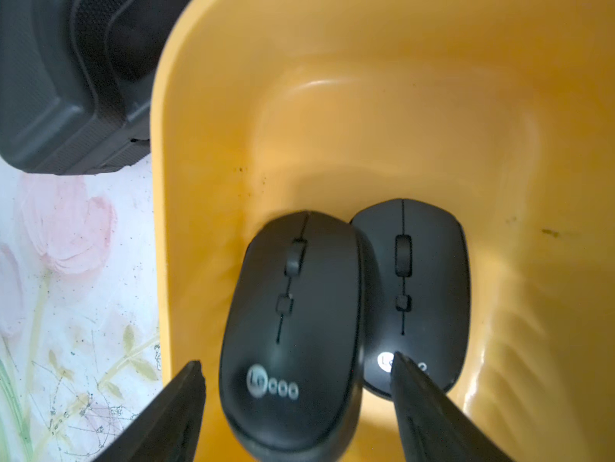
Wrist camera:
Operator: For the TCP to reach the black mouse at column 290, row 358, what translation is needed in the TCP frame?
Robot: 0.1 in to the left, 0.1 in up, 0.2 in forward
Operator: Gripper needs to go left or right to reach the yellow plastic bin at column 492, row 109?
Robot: Right
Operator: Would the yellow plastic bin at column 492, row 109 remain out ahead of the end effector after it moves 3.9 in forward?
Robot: No
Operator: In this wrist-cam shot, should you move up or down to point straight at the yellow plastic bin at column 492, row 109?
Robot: Up
